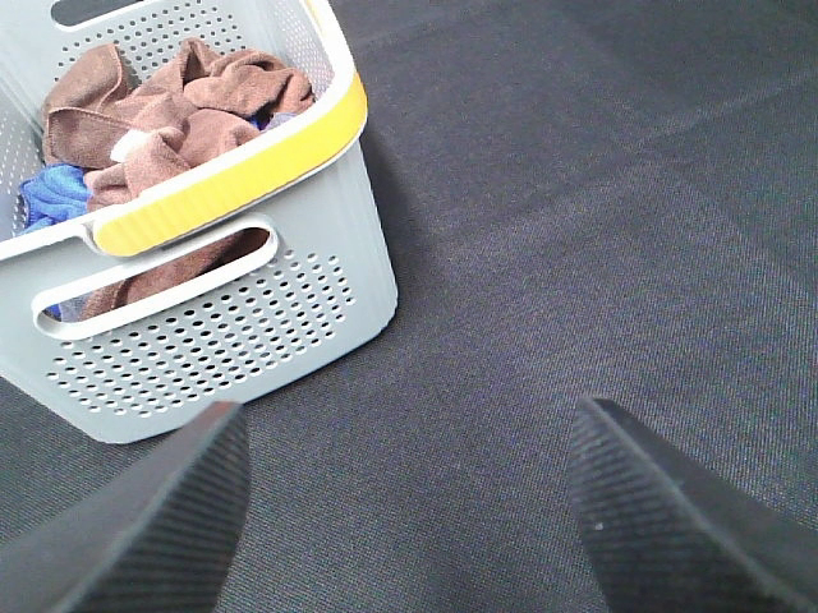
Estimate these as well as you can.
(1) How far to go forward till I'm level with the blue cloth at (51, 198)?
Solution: 0.364 m
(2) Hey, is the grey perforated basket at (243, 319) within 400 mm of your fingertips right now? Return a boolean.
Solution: true
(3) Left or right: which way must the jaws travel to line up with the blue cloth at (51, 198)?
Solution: left
